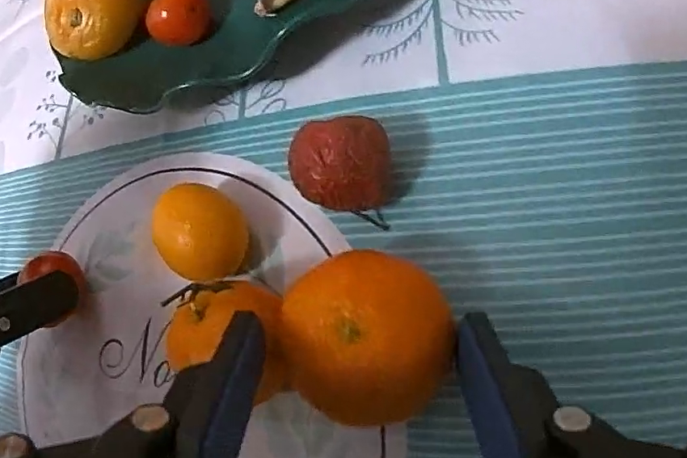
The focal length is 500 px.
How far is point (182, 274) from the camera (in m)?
0.16
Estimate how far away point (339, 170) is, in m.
0.14
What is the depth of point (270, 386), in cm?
13.0
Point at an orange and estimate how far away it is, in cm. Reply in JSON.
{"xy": [368, 329], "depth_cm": 11.0}
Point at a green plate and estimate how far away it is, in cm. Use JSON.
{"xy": [148, 70], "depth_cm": 20.8}
